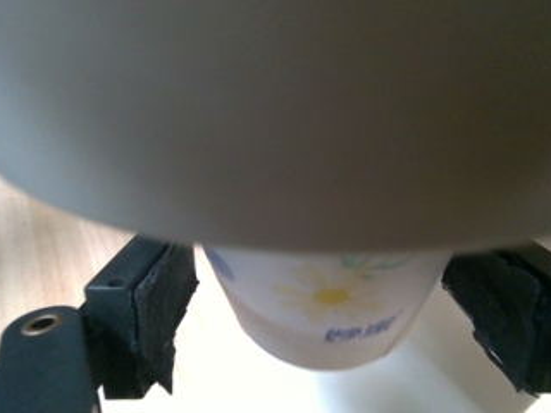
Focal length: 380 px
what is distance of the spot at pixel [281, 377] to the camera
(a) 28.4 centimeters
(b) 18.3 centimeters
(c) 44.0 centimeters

b

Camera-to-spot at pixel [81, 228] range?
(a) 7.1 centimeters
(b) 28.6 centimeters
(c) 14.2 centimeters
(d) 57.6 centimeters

b

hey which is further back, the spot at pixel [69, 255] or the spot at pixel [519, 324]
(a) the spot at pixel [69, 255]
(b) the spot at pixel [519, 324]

a

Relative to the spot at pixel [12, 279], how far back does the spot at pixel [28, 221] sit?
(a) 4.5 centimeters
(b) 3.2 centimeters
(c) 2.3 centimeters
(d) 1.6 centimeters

a

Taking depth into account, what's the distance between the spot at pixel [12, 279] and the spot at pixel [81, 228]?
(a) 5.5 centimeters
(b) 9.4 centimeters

a

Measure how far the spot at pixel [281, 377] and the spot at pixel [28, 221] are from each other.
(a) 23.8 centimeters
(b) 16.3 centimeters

a

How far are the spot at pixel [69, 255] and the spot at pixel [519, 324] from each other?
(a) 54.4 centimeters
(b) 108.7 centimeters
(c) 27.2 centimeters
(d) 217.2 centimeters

c

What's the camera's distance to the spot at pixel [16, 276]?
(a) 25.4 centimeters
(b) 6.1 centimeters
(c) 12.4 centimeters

a

